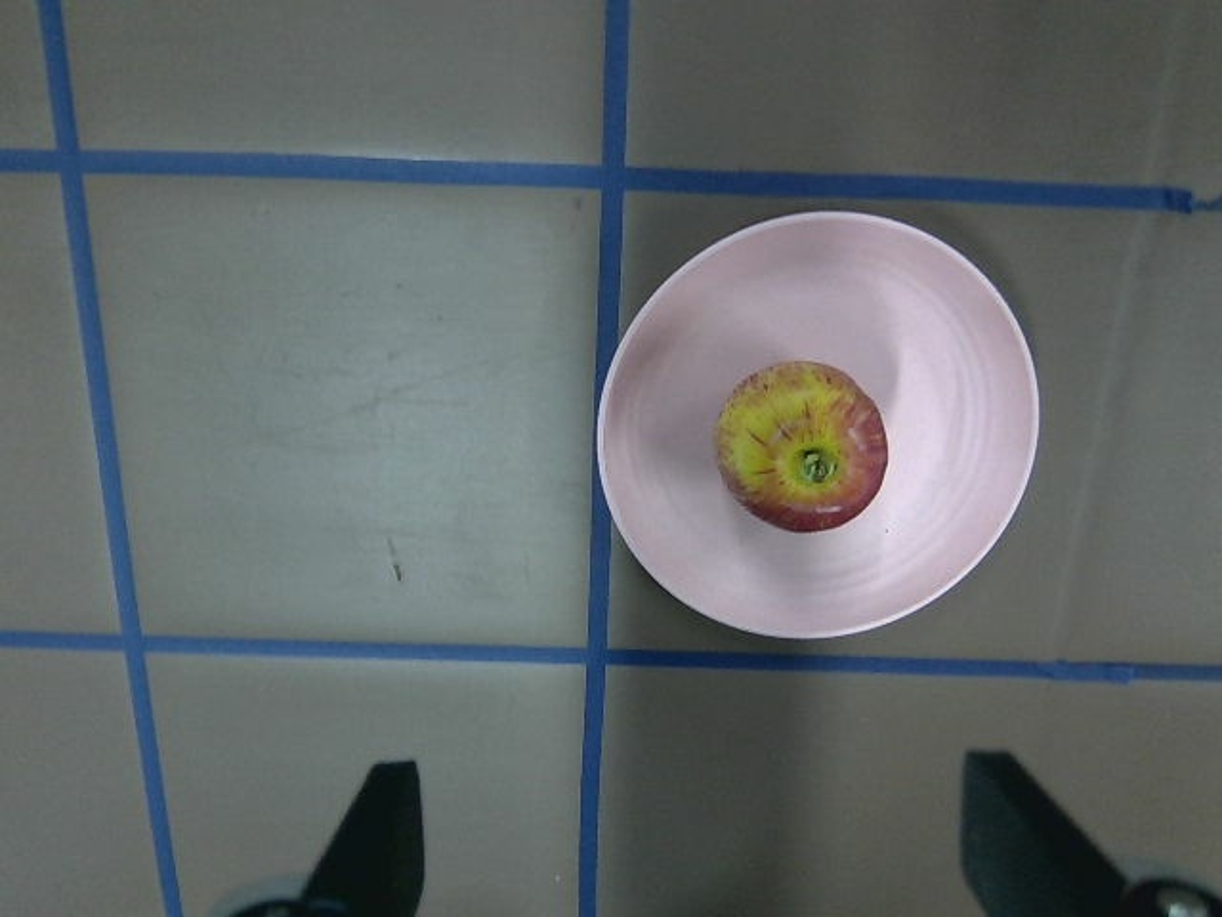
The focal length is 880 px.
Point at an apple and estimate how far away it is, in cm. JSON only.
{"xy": [799, 438], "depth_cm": 35.3}
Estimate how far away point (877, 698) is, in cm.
47.2
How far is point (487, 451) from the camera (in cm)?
43.0
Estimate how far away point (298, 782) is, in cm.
48.8
